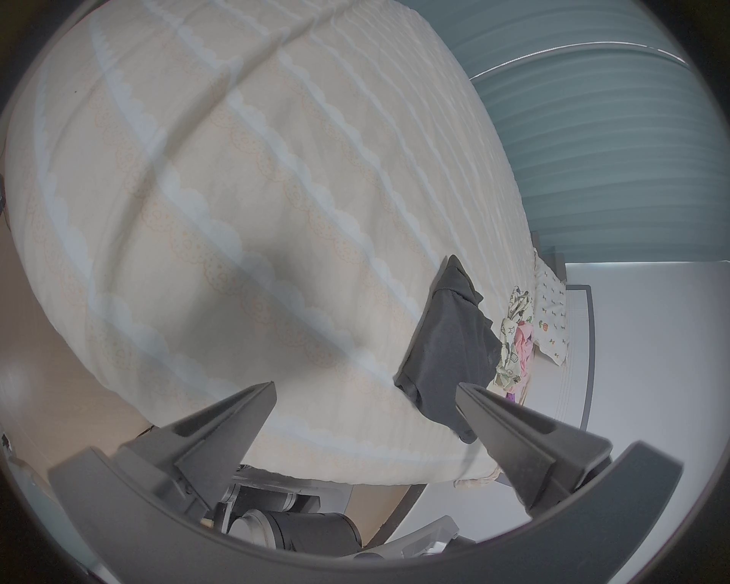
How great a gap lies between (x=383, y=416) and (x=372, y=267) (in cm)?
15.3

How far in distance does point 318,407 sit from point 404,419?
123 mm

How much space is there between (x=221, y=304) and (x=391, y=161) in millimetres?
213

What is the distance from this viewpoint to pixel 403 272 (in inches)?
8.06

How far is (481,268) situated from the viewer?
35.9cm

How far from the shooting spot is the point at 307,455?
0.133 metres

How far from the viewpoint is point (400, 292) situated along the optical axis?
0.202 meters

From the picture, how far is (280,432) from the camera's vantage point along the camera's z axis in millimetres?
121

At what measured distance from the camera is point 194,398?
88 mm

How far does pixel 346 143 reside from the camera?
158 mm

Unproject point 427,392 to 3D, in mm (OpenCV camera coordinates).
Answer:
(70, 110, 199)

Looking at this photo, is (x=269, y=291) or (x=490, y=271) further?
(x=490, y=271)

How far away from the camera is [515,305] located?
53.9 cm

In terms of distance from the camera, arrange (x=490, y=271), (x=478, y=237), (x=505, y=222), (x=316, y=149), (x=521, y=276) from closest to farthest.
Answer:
(x=316, y=149), (x=478, y=237), (x=490, y=271), (x=505, y=222), (x=521, y=276)

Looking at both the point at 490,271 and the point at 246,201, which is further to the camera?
the point at 490,271

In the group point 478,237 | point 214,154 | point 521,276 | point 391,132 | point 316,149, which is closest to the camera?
point 214,154

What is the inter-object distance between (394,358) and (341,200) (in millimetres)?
159

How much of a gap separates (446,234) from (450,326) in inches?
5.22

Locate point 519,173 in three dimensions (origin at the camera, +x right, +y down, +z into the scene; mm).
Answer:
(1132, -870, 1062)

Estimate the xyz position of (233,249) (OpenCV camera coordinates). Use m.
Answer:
(-0.081, -0.027, 0.107)

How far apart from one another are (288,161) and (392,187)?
0.113 metres

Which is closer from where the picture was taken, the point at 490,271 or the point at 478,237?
the point at 478,237

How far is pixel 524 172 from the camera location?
1.034 metres
